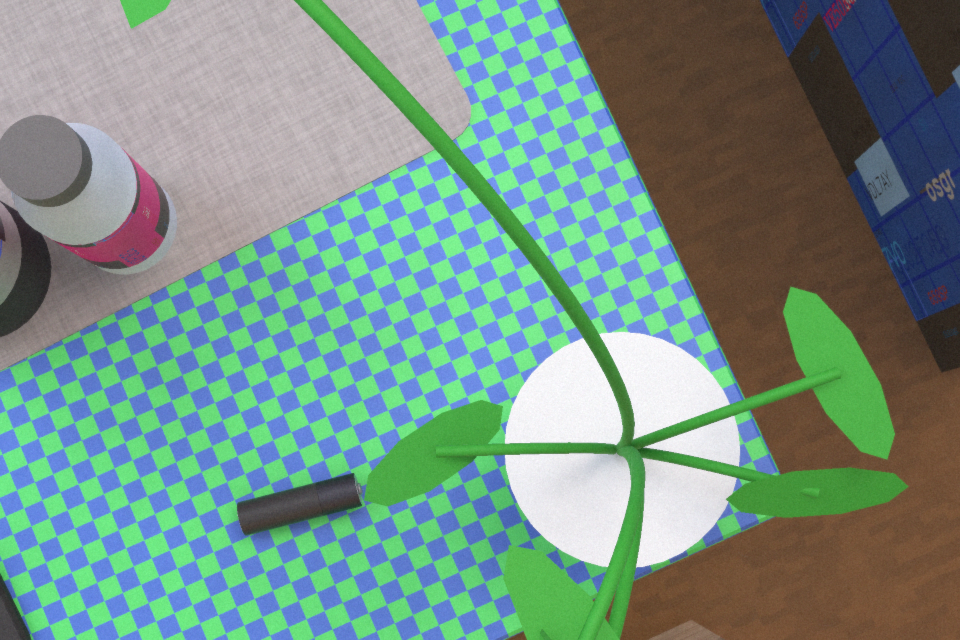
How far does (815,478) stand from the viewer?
18.66 inches

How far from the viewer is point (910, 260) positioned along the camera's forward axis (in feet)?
4.271

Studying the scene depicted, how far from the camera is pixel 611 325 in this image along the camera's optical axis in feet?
2.011

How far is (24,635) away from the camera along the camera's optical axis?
0.591 metres

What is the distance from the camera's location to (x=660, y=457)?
1.650 feet

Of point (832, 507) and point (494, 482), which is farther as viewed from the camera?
point (494, 482)

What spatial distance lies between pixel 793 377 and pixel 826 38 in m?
0.313

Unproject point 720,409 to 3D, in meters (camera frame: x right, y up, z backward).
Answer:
(0.079, -0.029, -0.472)

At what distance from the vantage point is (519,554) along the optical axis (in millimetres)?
357

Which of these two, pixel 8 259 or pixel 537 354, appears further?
pixel 537 354

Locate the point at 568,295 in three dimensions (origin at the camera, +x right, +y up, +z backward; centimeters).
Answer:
(2.1, 0.6, -34.0)

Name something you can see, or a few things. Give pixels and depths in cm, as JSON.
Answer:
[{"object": "bottle", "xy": [86, 194], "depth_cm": 51.4}]

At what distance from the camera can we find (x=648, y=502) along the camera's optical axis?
526 mm

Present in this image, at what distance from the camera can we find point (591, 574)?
0.600 m

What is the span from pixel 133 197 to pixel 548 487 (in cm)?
19.0

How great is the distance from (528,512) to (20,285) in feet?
0.744

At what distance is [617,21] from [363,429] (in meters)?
0.874

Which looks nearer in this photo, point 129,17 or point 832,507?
point 129,17
